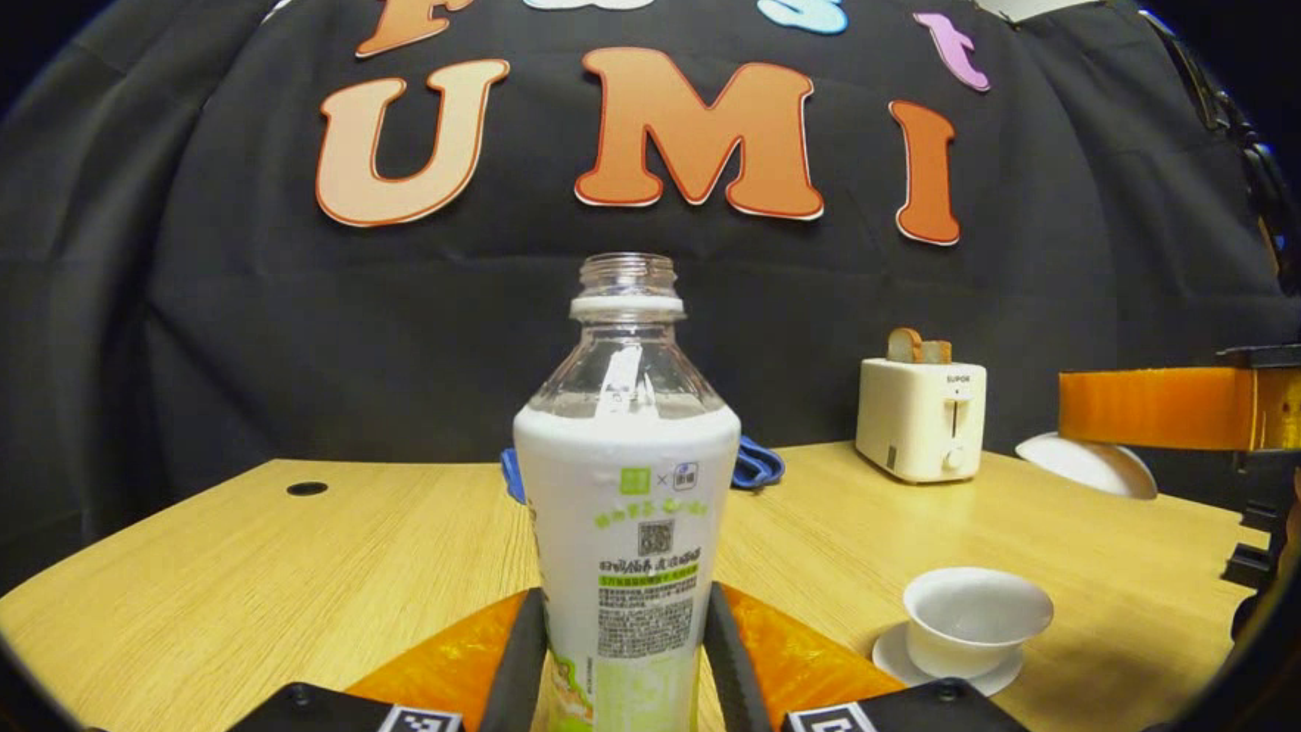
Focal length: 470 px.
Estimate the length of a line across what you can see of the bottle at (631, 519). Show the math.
True span ≈ 4.4 cm
Endpoints: (534, 519), (721, 519)
Span in pixels = 721 - 534 = 187 px
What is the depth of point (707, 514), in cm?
10.5
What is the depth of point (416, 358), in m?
0.59
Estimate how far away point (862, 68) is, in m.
0.57
